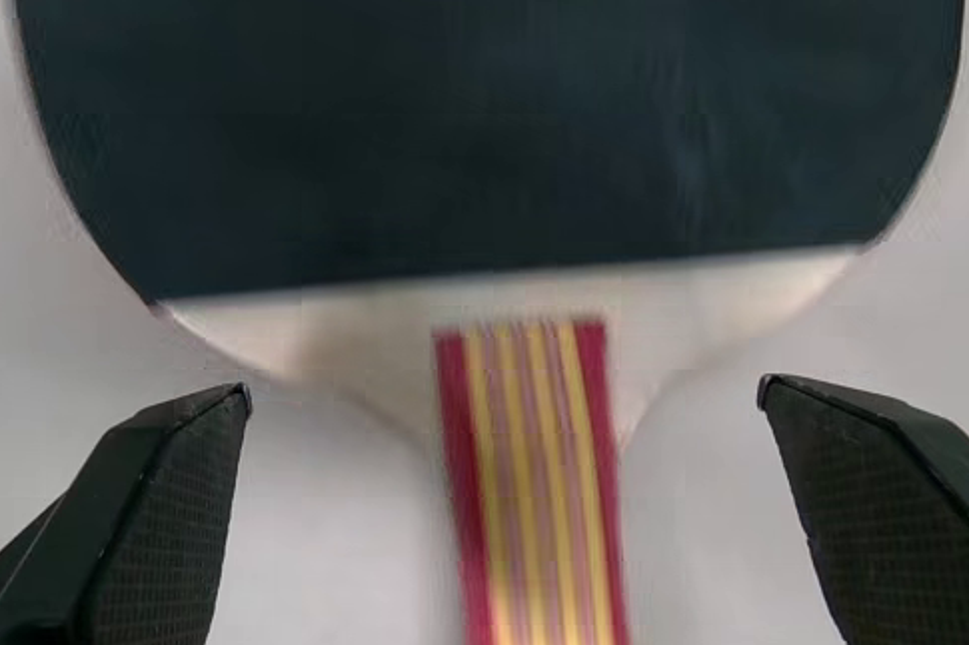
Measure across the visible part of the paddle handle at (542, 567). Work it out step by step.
Actual span: about 2.6 cm
Edge pixels: (462, 575), (621, 560)
Span in pixels = sqrt((621 - 462)^2 + (575 - 560)^2) = 160 px
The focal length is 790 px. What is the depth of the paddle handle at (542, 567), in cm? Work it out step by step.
Distance = focal length * actual span / span in pixels = 790 * 2.6 / 160 = 12.8 cm
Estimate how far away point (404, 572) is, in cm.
14.4
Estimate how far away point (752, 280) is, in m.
0.148
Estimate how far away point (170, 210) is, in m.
0.139
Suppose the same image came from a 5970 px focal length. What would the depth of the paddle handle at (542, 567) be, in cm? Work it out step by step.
Distance = focal length * actual span / span in pixels = 5970 * 2.6 / 160 = 97.0 cm
